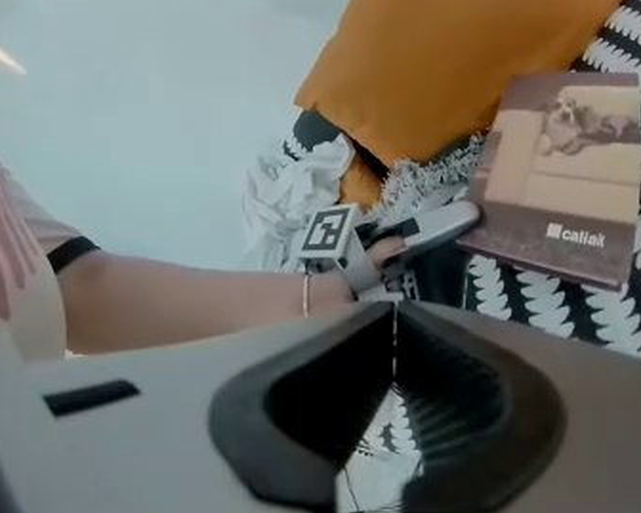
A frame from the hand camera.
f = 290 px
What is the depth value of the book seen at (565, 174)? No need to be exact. Roughly 0.19 m.
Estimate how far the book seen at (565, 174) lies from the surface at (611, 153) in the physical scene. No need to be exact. 0.05 m or so.
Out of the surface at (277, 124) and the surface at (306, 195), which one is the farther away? I think the surface at (277, 124).
